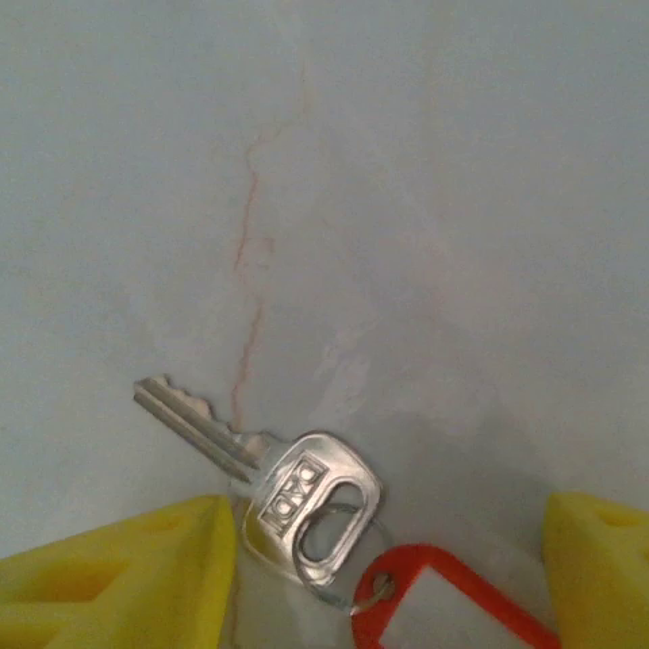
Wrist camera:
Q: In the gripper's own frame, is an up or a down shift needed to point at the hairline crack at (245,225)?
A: Up
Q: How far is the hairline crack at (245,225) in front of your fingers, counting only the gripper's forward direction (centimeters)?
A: 5 cm
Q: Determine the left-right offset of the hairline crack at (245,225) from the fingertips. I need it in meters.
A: Left by 0.03 m
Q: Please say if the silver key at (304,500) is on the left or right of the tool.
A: Left
